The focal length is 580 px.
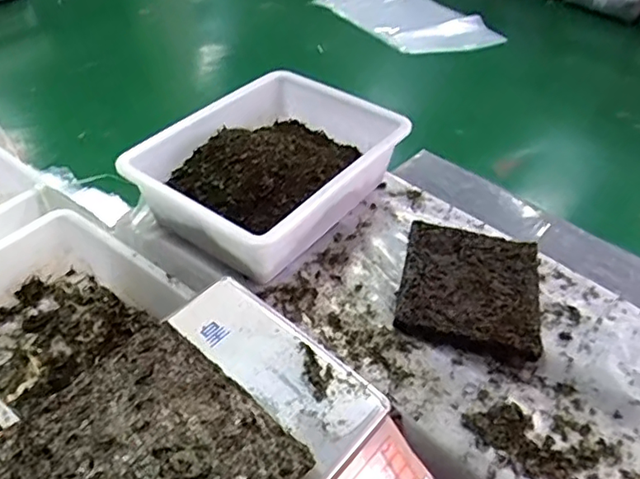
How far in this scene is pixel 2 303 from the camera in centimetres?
89.1

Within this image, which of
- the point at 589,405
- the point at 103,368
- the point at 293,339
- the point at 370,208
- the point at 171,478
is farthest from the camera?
the point at 370,208

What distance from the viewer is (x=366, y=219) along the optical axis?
0.88 meters

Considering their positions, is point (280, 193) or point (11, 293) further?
point (11, 293)

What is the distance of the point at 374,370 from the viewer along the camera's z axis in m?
0.70

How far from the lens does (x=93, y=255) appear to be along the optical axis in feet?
2.98

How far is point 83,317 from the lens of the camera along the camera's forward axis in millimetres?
896

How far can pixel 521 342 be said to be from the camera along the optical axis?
70.9cm

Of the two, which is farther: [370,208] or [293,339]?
[370,208]

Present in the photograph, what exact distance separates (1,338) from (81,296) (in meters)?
0.12

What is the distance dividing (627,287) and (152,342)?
128.8 centimetres

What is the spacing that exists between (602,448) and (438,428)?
0.19 metres

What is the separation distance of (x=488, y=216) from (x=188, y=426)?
4.182 ft

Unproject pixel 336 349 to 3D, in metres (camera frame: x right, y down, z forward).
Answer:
(0.021, 0.136, 0.718)

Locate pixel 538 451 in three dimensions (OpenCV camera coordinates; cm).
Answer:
(24.3, 23.5, 64.2)

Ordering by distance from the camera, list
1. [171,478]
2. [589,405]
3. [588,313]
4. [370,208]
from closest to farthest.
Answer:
[171,478]
[589,405]
[588,313]
[370,208]

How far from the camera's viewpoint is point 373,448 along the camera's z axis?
0.55 metres

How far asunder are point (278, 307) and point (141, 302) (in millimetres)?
267

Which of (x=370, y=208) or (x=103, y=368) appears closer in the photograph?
(x=103, y=368)

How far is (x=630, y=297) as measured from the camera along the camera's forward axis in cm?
141.8

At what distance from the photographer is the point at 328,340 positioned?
0.72m

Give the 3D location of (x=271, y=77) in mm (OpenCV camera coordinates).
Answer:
(-80, -269, 967)

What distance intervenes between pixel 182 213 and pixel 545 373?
50.3cm
